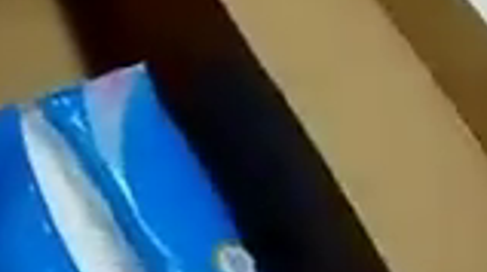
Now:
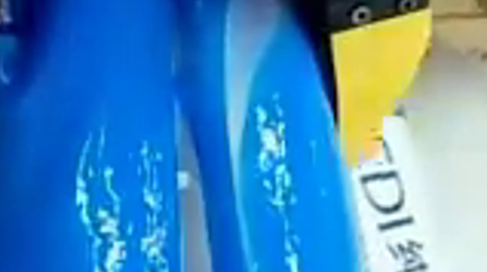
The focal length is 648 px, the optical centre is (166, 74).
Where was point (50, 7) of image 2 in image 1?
moved
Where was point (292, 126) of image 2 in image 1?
moved
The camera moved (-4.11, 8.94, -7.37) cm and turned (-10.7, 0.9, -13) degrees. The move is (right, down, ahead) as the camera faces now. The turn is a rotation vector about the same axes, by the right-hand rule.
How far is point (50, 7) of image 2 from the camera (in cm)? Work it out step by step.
In image 1: it moved, so can't triangulate
Depth ≈ 10.6 cm
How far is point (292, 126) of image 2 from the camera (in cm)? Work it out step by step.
In image 1: it moved, so can't triangulate
Depth ≈ 10.1 cm
